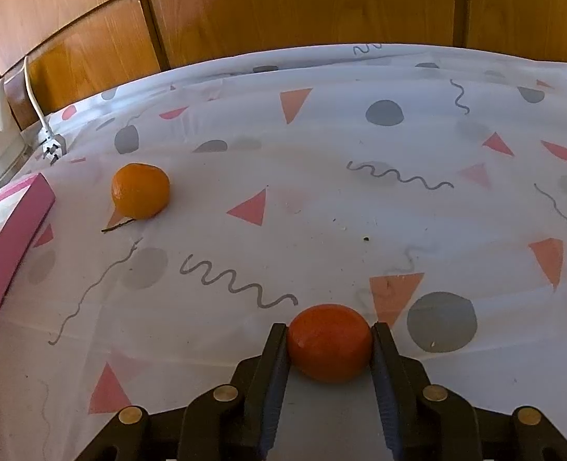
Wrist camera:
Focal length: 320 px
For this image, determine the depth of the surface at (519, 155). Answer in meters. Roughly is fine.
Estimated at 0.18 m.
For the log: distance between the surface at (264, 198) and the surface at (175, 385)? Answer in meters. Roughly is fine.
It's about 0.12 m.
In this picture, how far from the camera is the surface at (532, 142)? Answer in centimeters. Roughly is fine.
It's about 18 cm away.
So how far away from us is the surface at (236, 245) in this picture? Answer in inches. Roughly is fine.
Roughly 7 in.
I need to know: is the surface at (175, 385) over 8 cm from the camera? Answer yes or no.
yes
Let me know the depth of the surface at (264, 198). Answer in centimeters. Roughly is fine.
About 19 cm.
